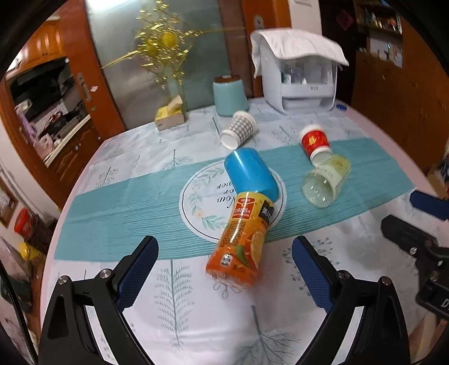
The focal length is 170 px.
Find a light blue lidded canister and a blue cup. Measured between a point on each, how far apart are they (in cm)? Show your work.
Light blue lidded canister: at (230, 95), depth ~ 49.1 cm
Blue cup: at (250, 175), depth ~ 27.3 cm
Difference in the image plane ~ 27.8 cm
Depth difference = 49.1 - 27.3 = 21.8 cm
Straight-line distance = sqrt(difference in the image plane**2 + depth difference**2) = sqrt(27.8**2 + 21.8**2) = 35.3 cm
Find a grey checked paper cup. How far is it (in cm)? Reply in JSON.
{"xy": [238, 129], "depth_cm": 38.6}
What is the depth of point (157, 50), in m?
0.46
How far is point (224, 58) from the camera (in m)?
0.56
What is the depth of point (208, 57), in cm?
53.8
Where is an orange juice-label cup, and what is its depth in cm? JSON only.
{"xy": [238, 239], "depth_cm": 19.8}
